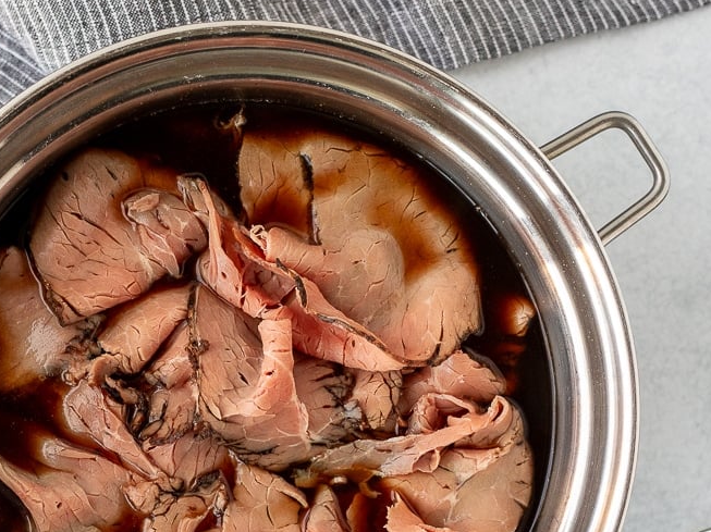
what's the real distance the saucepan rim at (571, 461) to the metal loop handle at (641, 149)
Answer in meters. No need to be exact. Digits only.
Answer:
0.10
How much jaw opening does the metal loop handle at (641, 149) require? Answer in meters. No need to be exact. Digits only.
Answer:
0.03
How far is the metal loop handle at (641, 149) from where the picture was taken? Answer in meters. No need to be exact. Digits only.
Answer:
0.44
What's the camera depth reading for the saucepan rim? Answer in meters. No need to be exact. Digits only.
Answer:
0.46
